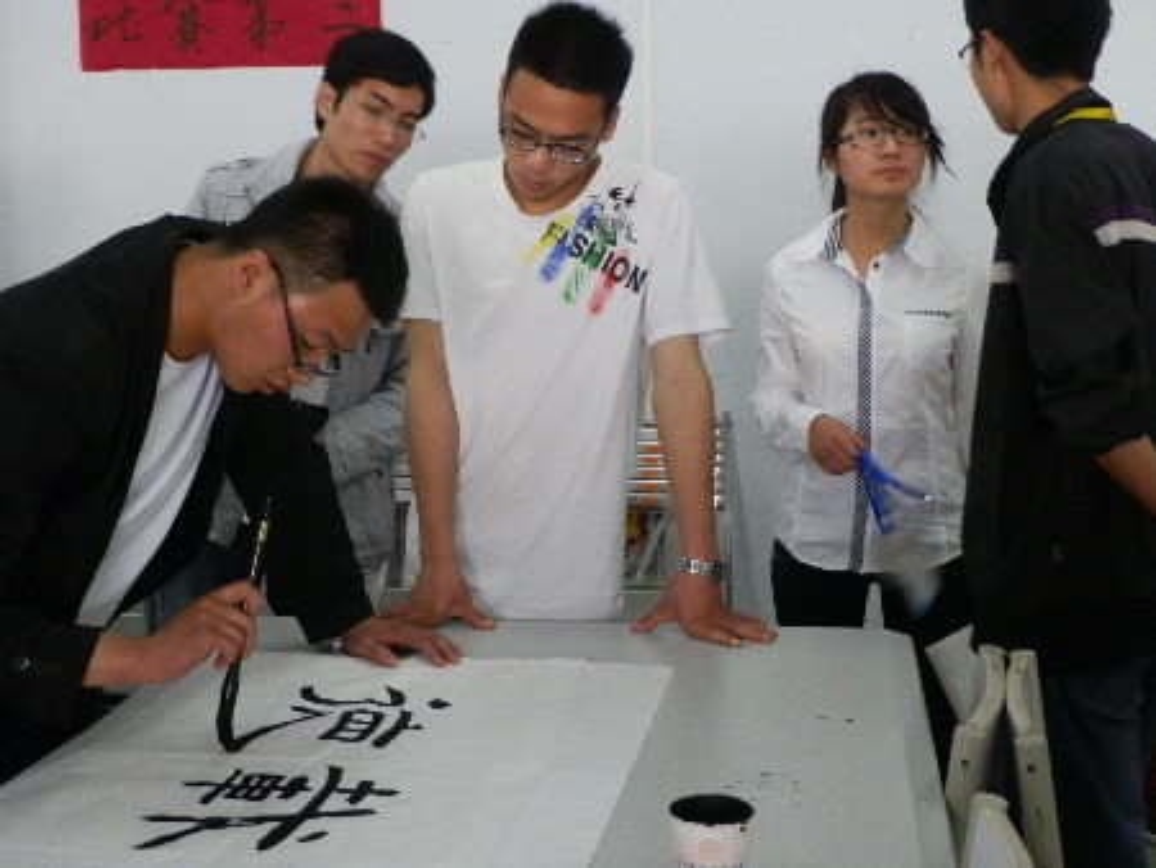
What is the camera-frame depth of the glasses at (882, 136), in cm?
252.5
